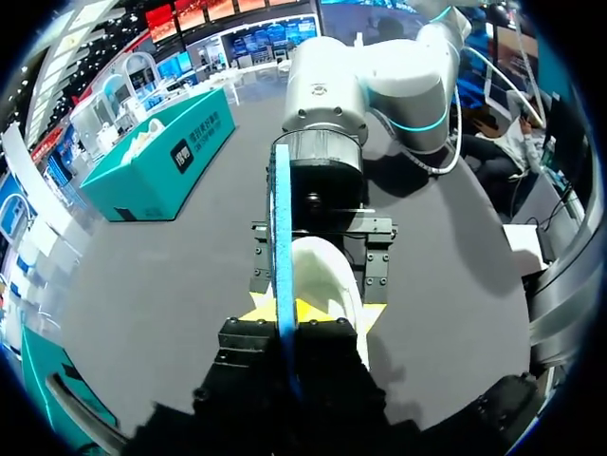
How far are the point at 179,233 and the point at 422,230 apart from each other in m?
0.38

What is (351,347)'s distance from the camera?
7.2cm

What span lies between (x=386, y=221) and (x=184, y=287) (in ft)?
0.85

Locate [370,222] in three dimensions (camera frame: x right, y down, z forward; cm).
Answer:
(6.0, -0.4, 15.7)

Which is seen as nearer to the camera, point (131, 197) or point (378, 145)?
point (131, 197)

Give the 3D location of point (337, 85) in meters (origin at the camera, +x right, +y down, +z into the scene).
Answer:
(0.042, -0.146, 0.167)

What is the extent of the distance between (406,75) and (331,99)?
9.1cm

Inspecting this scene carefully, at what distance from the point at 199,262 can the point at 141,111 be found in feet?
18.50

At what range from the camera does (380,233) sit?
15.3 cm

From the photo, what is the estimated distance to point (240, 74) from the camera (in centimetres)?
441.8

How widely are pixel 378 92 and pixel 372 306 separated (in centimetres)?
22.3

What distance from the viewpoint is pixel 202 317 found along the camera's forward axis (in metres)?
0.21

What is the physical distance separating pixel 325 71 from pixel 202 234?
286 millimetres

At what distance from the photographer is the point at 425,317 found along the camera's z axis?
0.17m

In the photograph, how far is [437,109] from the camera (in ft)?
0.55

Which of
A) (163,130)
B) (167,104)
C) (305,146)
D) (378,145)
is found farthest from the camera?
(167,104)

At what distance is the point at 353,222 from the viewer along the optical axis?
160 mm

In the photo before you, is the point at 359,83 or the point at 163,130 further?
the point at 163,130

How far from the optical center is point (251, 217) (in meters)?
0.30

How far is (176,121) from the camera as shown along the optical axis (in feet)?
0.97

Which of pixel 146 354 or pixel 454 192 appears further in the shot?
pixel 454 192

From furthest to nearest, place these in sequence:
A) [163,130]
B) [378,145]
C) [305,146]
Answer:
[378,145] → [163,130] → [305,146]

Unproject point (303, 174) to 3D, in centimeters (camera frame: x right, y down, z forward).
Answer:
(0.4, -3.1, 11.6)
